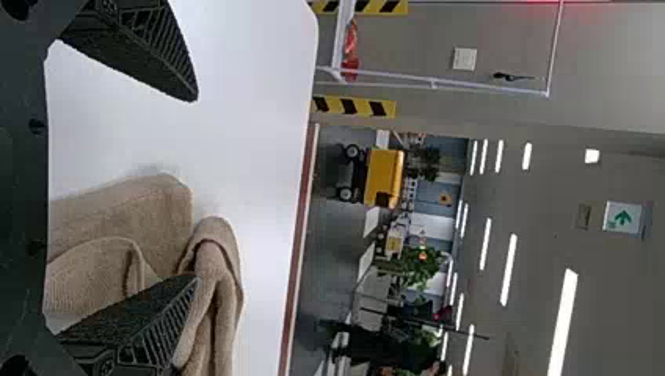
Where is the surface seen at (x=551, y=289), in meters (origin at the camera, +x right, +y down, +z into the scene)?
(2.643, 1.242, 4.069)

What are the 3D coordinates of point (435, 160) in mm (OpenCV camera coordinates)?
(3858, -979, 12776)

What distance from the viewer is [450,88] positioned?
1940mm

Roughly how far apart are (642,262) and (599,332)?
2.646ft

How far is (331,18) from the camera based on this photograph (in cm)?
219.9

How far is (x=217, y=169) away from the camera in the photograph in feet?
1.436

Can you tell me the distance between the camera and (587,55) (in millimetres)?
1834

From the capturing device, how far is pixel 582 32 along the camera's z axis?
1.843 metres

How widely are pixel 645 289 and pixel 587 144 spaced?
1.191 m

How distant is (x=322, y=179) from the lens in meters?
3.625

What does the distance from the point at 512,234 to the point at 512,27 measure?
510.0cm

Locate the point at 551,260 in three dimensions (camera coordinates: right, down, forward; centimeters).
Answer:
(272.4, 92.8, 419.7)

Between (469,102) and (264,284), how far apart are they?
5.923 feet

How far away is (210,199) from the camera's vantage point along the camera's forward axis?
17.12 inches

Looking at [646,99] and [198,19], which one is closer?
[198,19]

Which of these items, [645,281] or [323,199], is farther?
[323,199]

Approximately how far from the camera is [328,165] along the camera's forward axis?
377.0 cm

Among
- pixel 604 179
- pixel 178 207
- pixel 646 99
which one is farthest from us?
pixel 604 179

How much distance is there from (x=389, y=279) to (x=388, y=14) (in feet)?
28.109

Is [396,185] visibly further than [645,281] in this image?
Yes

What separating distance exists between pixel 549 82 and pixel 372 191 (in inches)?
102.43

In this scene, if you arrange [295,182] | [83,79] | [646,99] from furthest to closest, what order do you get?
[646,99]
[295,182]
[83,79]

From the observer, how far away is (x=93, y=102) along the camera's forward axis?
277 mm
